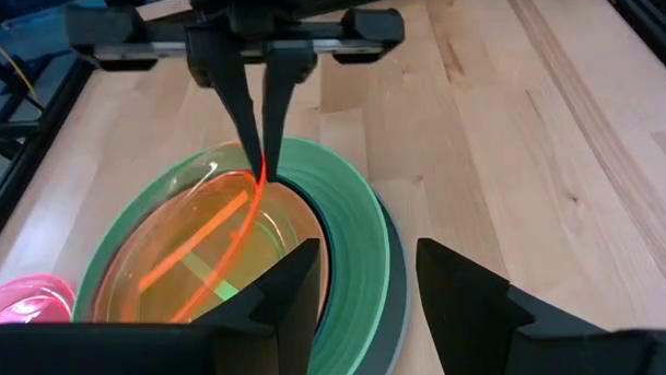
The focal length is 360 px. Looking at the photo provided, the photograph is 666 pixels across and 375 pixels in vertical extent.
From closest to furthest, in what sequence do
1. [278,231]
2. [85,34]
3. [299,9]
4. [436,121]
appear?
[85,34] → [299,9] → [278,231] → [436,121]

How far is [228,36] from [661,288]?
308 mm

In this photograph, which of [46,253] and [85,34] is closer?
[85,34]

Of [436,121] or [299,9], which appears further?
[436,121]

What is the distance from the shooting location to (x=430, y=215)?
11.44 inches

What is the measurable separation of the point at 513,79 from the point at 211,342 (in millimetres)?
391

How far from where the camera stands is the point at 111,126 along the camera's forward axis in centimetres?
46.8

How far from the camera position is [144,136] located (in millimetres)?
440

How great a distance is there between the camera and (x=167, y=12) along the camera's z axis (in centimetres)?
60.4

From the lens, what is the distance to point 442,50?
1.308 feet

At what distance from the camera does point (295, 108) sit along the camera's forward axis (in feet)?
1.319

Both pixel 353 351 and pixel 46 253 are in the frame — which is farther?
pixel 46 253

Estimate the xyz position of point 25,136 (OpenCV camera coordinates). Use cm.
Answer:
(-40.9, -6.8, 46.8)

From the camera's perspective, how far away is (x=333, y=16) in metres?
0.489

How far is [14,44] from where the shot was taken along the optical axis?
110.28 inches

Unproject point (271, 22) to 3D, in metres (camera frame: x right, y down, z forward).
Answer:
(-0.033, -0.090, 0.193)

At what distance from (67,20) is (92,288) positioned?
0.201 meters

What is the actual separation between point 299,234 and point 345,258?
41 mm

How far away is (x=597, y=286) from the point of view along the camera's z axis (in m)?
0.233

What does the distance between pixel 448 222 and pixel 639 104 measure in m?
0.200

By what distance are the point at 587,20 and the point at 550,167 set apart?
20.4 centimetres

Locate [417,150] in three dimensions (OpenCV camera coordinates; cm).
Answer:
(7.8, -3.5, 33.0)

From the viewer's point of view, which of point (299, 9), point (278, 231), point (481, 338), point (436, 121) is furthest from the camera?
point (436, 121)
